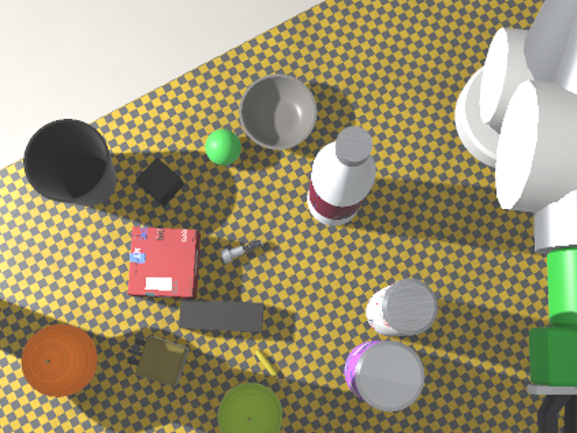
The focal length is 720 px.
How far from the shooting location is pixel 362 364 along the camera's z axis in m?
0.667

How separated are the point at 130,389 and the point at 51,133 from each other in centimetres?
28.5

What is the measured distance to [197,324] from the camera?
76.9 centimetres

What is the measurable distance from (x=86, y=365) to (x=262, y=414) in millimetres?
187

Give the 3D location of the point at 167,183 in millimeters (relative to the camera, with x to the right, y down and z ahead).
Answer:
(-131, -35, 784)

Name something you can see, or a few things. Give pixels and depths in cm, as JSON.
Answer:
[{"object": "box", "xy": [164, 262], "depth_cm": 76.8}, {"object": "bottle", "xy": [341, 176], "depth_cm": 64.1}, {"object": "block", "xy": [160, 182], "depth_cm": 78.4}]

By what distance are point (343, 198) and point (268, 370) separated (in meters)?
0.227

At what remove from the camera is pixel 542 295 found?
80.2 cm

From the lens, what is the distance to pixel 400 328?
66.1 centimetres

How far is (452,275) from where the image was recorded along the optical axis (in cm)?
80.5

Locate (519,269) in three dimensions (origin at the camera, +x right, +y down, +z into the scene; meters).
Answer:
(0.261, 0.060, 0.806)

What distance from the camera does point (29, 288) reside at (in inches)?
31.38

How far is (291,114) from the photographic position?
831mm

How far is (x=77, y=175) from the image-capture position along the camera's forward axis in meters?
0.816
